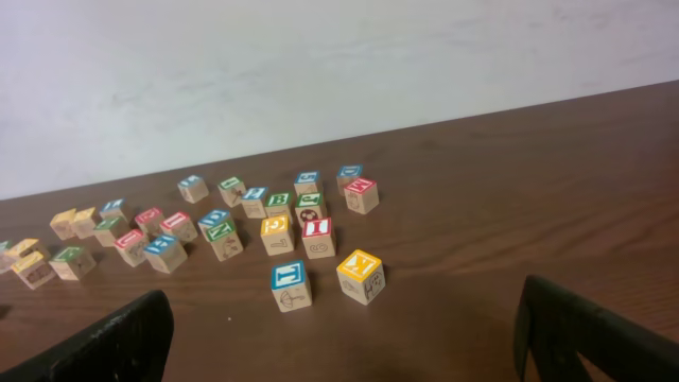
Query: Seen through the back of a slide of this image, which side holds the pale block at (71,263), right or left?
Result: Right
Query: If the pale block at (71,263) were exchanged with the yellow block at (362,263), would the pale block at (71,263) have to travel leftward in the camera's view?
Result: No
